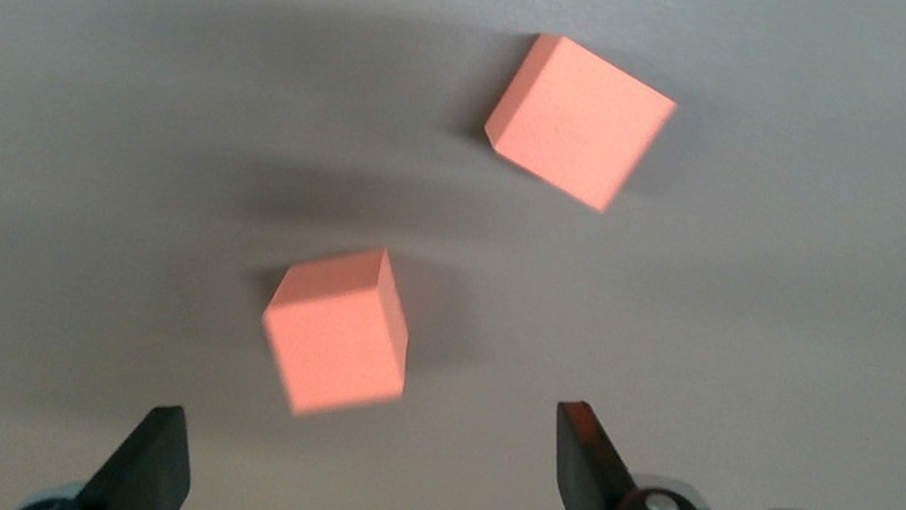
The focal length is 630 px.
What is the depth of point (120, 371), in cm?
39.7
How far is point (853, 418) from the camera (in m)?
0.384
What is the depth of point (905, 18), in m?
0.323
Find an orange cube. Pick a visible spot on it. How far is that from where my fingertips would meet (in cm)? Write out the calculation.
Where the fingertips would meet: at (372, 411), depth ≈ 16.4 cm
Orange cube: at (335, 330), depth ≈ 31.6 cm
Ahead = object depth − fingertip depth = 31.6 − 16.4 = 15.2 cm
Right of the fingertips ≈ -2.9 cm
Down from the fingertips ≈ 1.4 cm
Straight-line distance = √(ahead² + right² + down²) = √(15.2² + (-2.9)² + 1.4²) = 15.5 cm
